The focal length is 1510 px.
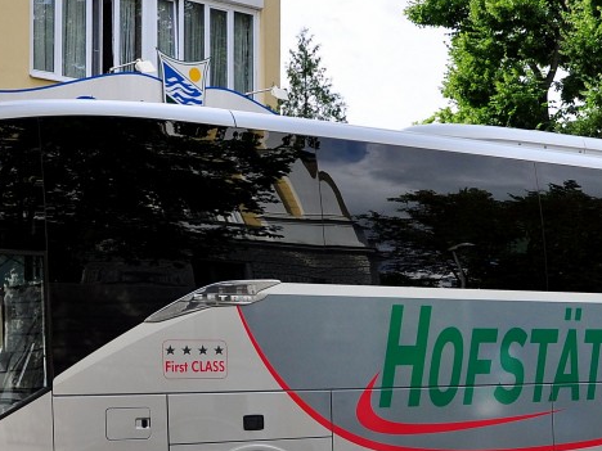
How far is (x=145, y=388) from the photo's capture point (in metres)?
10.4

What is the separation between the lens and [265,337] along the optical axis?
11.0 metres

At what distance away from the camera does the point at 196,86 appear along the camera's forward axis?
69.7 feet

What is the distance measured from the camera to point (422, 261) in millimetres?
12037

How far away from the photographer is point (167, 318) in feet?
34.5

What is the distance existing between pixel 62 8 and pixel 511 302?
1427cm

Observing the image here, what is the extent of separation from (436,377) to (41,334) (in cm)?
354

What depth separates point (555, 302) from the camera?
13.0 meters

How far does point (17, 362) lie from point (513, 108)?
37330 mm

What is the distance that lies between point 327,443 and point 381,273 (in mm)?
1396

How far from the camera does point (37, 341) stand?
9.93 meters

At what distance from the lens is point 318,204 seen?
449 inches

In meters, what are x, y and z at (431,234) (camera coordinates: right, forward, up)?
(1.05, 12.12, -0.07)

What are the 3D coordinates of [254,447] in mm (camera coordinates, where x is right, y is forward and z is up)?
(-337, 10964, -1609)

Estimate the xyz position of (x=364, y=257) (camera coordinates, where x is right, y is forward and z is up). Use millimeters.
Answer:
(494, 11687, -249)

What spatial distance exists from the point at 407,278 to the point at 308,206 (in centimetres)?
112

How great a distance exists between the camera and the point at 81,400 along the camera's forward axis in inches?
397
